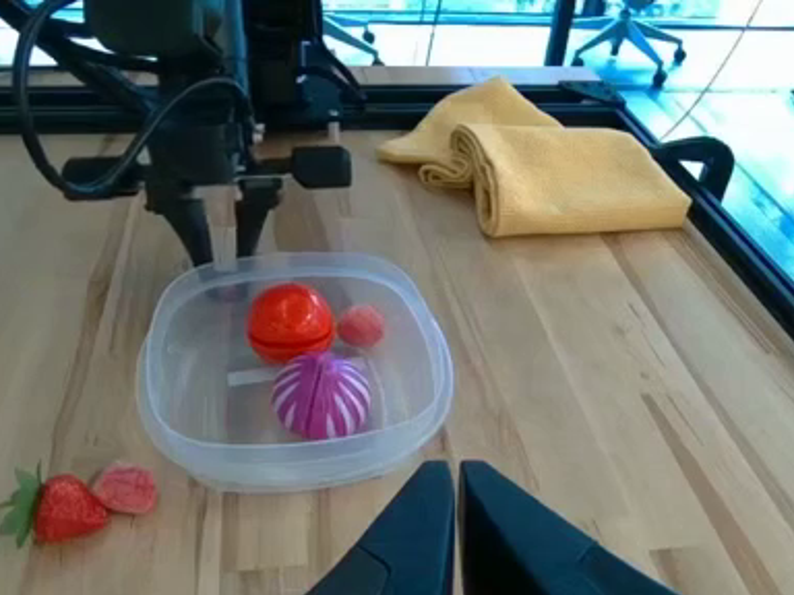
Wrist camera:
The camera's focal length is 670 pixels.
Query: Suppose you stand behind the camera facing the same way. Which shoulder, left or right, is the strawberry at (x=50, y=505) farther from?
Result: Right
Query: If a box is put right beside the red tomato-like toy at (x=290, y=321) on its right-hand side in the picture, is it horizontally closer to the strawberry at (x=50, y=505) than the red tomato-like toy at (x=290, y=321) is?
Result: No
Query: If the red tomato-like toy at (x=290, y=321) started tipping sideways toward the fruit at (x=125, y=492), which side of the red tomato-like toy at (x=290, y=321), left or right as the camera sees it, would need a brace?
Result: Left
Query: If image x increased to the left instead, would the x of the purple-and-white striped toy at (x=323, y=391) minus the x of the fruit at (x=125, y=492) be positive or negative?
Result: Negative
